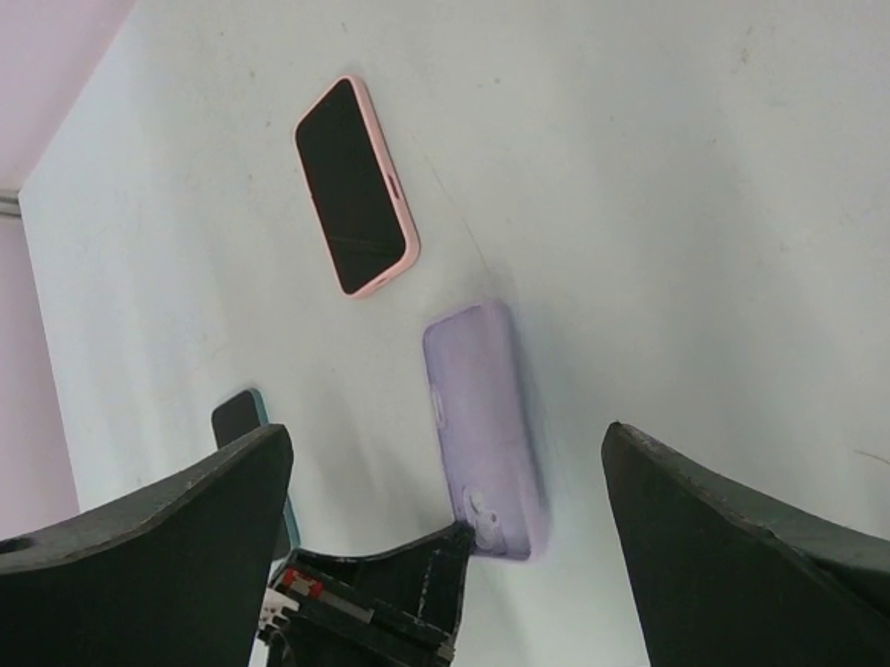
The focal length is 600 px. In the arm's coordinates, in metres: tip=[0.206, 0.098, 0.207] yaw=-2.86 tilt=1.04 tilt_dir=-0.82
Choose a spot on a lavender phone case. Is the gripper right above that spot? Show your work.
Lavender phone case: pixel (468, 348)
Going straight down, the gripper lands at: (686, 399)
Gap right in the image: about -0.132 m
Gap up in the image: about 0.029 m
Image right, in the arm's axes = (cos(yaw), sin(yaw)) = (cos(-2.86), sin(-2.86)) = (-0.961, -0.278)
Image up, in the arm's axes = (-sin(yaw), cos(yaw)) = (0.278, -0.961)
Move = gap right * image right + gap up * image up = -0.132 * (-0.961, -0.278) + 0.029 * (0.278, -0.961) = (0.135, 0.009) m
Target = tip + move = (0.206, 0.098) + (0.135, 0.009) = (0.341, 0.107) m
Distance to move = sqrt(0.135^2 + 0.009^2) = 0.135 m
Lined up (within 0.02 m)? 0.135 >= 0.02, so no
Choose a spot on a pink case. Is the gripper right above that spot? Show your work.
Pink case: pixel (390, 179)
Going straight down, the gripper lands at: (686, 399)
Gap right in the image: about -0.186 m
Gap up in the image: about 0.142 m
Image right, in the arm's axes = (cos(yaw), sin(yaw)) = (cos(-2.86), sin(-2.86)) = (-0.961, -0.278)
Image up, in the arm's axes = (-sin(yaw), cos(yaw)) = (0.278, -0.961)
Move = gap right * image right + gap up * image up = -0.186 * (-0.961, -0.278) + 0.142 * (0.278, -0.961) = (0.218, -0.085) m
Target = tip + move = (0.206, 0.098) + (0.218, -0.085) = (0.424, 0.013) m
Distance to move = sqrt(0.218^2 + (-0.085)^2) = 0.234 m
Lined up (within 0.02 m)? 0.234 >= 0.02, so no
